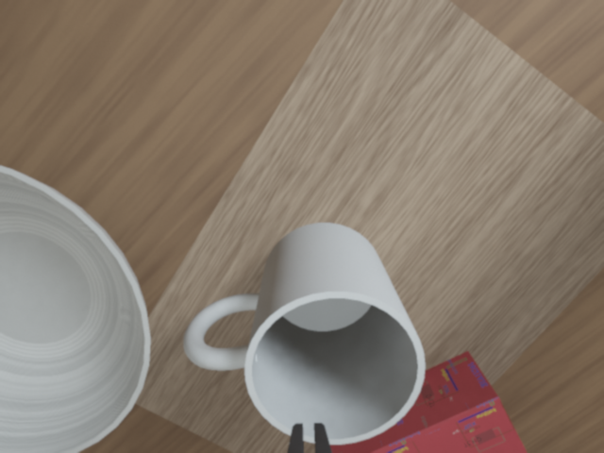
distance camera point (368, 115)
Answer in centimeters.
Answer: I'd say 23.4 centimeters.
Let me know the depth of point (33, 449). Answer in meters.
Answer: 0.249 meters.
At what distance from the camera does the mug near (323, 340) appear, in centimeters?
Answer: I'd say 26.1 centimeters.
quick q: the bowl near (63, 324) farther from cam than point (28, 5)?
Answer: yes
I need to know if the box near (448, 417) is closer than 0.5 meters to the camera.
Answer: yes
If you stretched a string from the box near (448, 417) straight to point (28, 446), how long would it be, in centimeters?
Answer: 25.3 centimeters or so.
